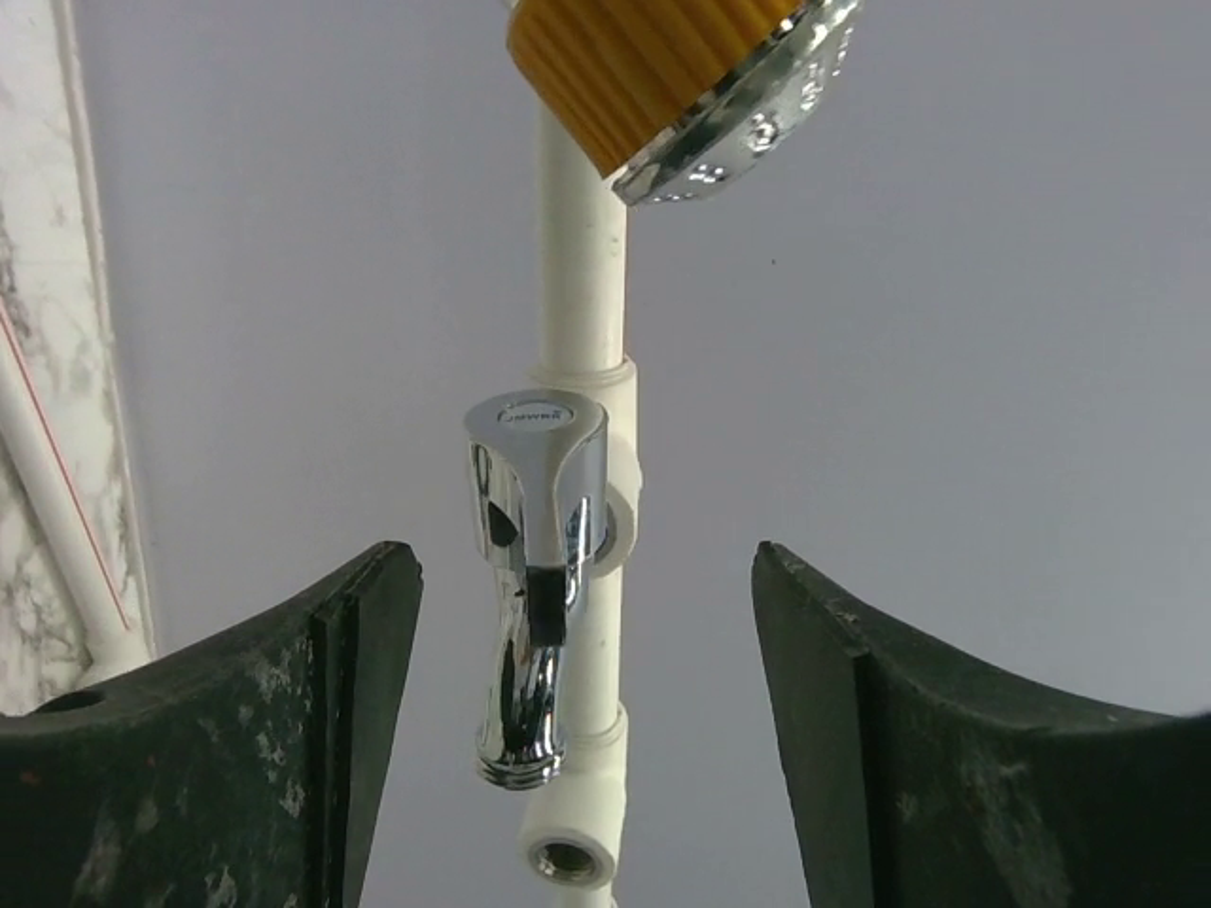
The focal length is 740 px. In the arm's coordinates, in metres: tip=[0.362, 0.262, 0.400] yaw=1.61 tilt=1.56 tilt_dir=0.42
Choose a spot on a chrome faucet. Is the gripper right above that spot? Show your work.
Chrome faucet: pixel (526, 625)
Going straight down, the gripper lands at: (577, 556)
Error right in the picture ≈ -0.009 m
Error up in the picture ≈ 0.011 m, after correcting for the viewing angle (in raw pixels, the point is below the landing spot)
Picture right, in the arm's axes = (cos(yaw), sin(yaw)) = (cos(1.61), sin(1.61)) = (-0.039, 0.999)
Picture up, in the arm's axes = (-sin(yaw), cos(yaw)) = (-0.999, -0.039)
Move = error right × picture right + error up × picture up = -0.009 × (-0.039, 0.999) + 0.011 × (-0.999, -0.039) = (-0.011, -0.009) m
New position = tip + move = (0.362, 0.262) + (-0.011, -0.009) = (0.351, 0.253) m
Distance to move = √((-0.011)² + (-0.009)²) = 0.014 m
Lined up (within 0.02 m)? 0.014 < 0.02, so yes
